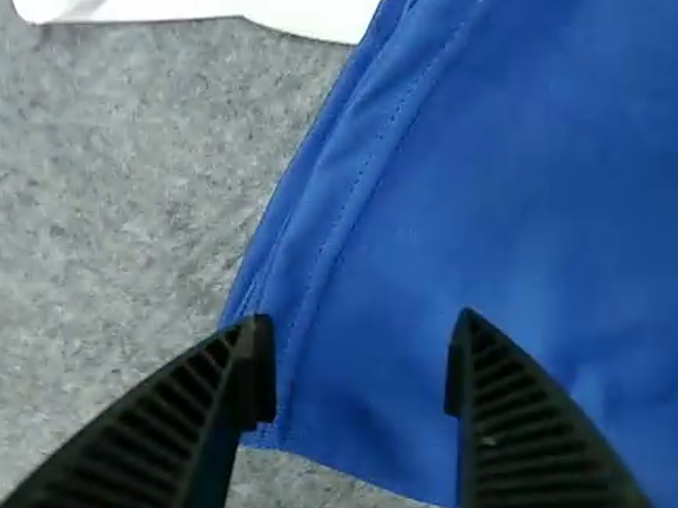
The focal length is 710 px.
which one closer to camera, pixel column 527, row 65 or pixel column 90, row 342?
Pixel column 527, row 65

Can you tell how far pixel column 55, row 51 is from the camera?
About 17.5 centimetres

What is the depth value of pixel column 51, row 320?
About 21.3 centimetres

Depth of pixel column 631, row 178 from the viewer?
About 19.1 centimetres

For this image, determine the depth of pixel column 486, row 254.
About 19.8 centimetres

